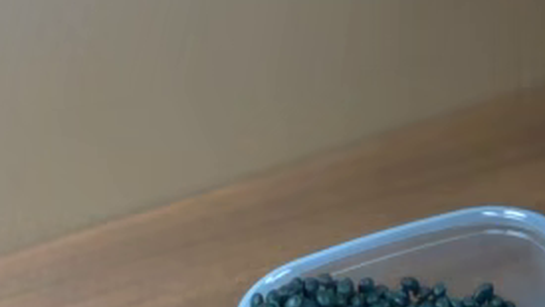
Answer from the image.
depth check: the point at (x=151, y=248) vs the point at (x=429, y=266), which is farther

Of the point at (x=151, y=248) and the point at (x=429, y=266), the camera is farther from the point at (x=151, y=248).

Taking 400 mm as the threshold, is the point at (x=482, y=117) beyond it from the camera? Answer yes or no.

yes

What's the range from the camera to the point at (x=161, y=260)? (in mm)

The scene depth at the point at (x=161, y=260) is 541 mm.

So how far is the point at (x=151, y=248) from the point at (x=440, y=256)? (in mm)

The actual distance between the point at (x=151, y=248) and the point at (x=440, y=256) is close to 302 mm.

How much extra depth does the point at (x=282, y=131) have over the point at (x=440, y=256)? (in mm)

How much farther the point at (x=282, y=131) is than the point at (x=440, y=256) from the camera: 292 mm.

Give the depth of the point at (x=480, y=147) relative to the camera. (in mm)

From the look of it, the point at (x=480, y=147) is 558 mm from the camera.

